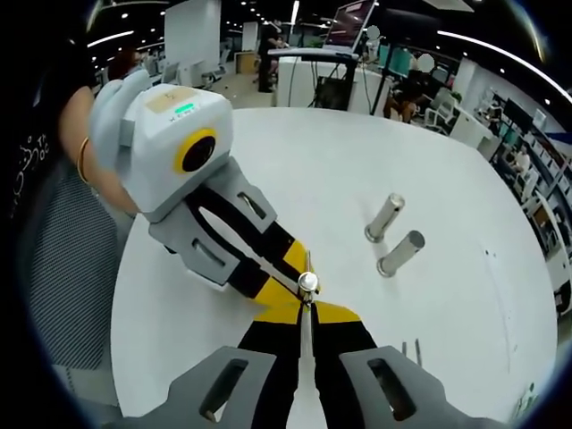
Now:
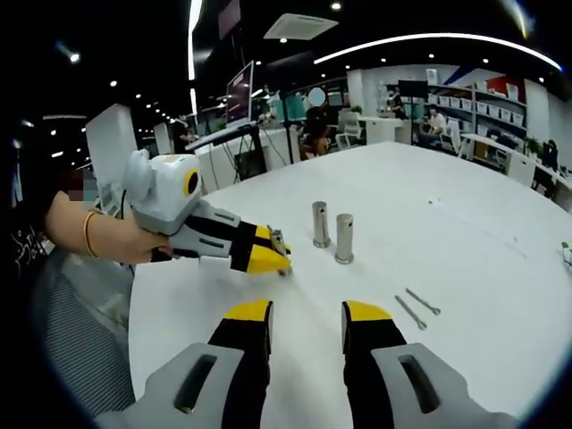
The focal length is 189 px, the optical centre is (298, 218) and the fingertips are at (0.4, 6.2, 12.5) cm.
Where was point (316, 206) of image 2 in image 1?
[394, 200]
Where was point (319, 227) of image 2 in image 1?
[383, 219]
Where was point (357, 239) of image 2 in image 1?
[410, 261]
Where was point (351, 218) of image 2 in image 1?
[422, 246]
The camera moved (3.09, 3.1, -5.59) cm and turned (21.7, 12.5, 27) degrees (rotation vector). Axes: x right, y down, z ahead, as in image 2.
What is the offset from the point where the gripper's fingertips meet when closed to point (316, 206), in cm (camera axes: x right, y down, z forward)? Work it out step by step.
Same point in image 1: (394, 200)
Lens distortion: too large to triangulate
Estimated depth ≈ 24.4 cm
Right of the camera = (x - centre x) * depth / focal length = (316 - 298) * 24.4 / 189 = 2.3 cm
Down from the camera = (y - centre y) * depth / focal length = (206 - 218) * 24.4 / 189 = -1.5 cm
Offset = (right, down, depth) - fingertips = (2.3, -1.5, 24.4) - (0.4, 6.2, 12.5) = (1.9, -7.7, 11.9) cm
If I closed now, would that point be between the fingertips? no
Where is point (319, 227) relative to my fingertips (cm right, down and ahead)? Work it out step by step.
Same point in image 1: (383, 219)
Lens distortion: small
Corrected for the turn = (383, 219) rotated by (-21.7, -12.5, -27) degrees = (348, 259)
Shift in y = 259 - 227 = 32 px
Pixels from centre = 259 - 218 = 41 px
Depth = (focal length * move down - pixels from centre * move ahead) / shift = (189 * 3.1 - 41 * (-5.59)) / 32 = (585.9 - (-229.19)) / 32 = 815.09 / 32 = 25.5 cm
Right of the camera = (x - centre x) * depth / focal length = (319 - 298) * 25.5 / 189 = 2.8 cm
Down from the camera = (y - centre y) * depth / focal length = (227 - 218) * 25.5 / 189 = 1.2 cm
Offset = (right, down, depth) - fingertips = (2.8, 1.2, 25.5) - (0.4, 6.2, 12.5) = (2.4, -5.0, 13.0) cm
If I closed now, would that point be between the fingertips? no
